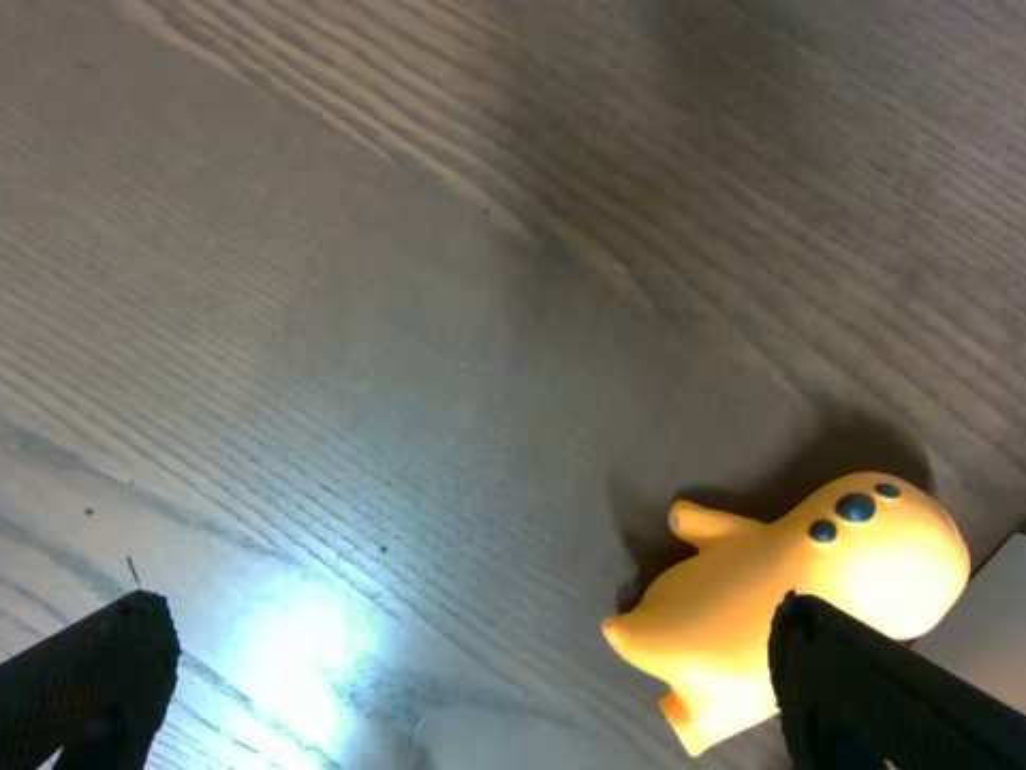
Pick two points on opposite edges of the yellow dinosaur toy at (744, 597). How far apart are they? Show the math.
Actual size ≈ 13.1 cm
Edge pixels: (629, 661), (929, 497)
Apparent size = √((929 − 629)² + (661 − 497)²) = 342 px
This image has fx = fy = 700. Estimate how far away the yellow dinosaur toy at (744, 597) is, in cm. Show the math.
Distance from the camera = focal length × actual size ÷ apparent size = 700 × 13.1 ÷ 342 = 26.8 cm
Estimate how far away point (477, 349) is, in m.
0.319
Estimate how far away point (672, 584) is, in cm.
28.6
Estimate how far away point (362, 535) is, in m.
0.319
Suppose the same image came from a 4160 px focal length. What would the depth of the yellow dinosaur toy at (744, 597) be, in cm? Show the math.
Distance from the camera = focal length × actual size ÷ apparent size = 4160 × 13.1 ÷ 342 = 159.3 cm
